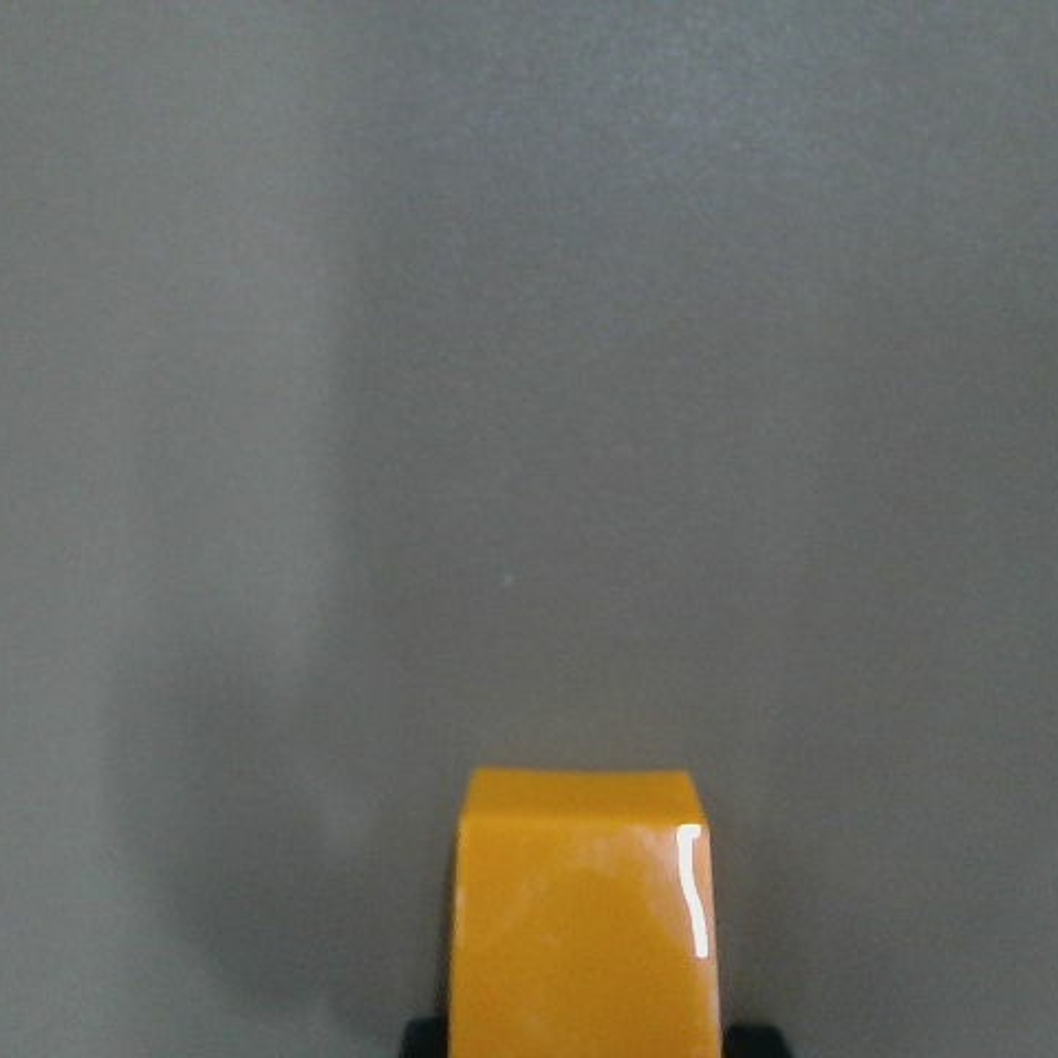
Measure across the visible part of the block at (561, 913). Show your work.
True size: about 3.1 cm
Endpoints: (455, 913), (713, 913)
Size in the image = 713 - 455 = 258 px
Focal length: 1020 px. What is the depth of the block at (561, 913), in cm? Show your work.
Depth = focal length * true size / size in the image = 1020 * 3.1 / 258 = 12.3 cm
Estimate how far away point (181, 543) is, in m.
0.146
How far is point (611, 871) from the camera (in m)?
0.126
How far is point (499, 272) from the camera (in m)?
0.140
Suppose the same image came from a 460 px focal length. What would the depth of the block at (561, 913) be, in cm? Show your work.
Depth = focal length * true size / size in the image = 460 * 3.1 / 258 = 5.5 cm
